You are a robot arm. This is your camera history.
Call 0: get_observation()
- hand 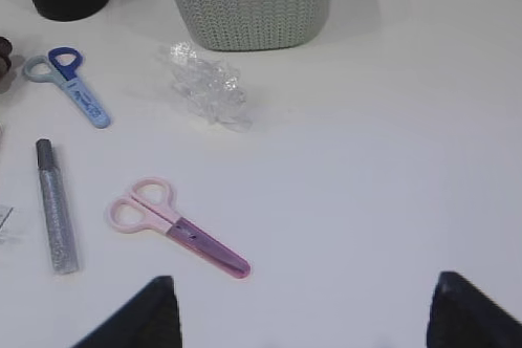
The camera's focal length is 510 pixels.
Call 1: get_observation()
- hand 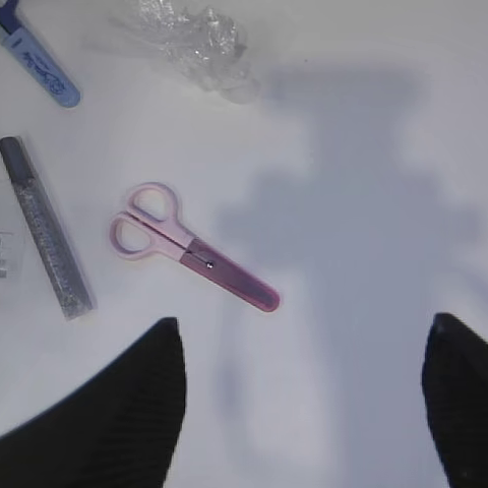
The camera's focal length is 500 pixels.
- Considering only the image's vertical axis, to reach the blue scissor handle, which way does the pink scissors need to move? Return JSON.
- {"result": "up"}
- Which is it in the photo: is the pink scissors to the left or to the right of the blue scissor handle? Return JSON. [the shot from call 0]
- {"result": "right"}
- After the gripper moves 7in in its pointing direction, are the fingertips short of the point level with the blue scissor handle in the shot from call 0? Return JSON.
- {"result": true}
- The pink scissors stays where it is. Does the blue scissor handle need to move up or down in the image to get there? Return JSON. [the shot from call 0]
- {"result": "down"}
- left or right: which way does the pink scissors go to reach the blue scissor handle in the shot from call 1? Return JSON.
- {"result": "left"}
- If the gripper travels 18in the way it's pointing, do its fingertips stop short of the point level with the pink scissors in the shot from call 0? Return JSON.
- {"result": false}
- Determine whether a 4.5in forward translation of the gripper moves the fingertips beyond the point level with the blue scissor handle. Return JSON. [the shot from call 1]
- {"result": false}
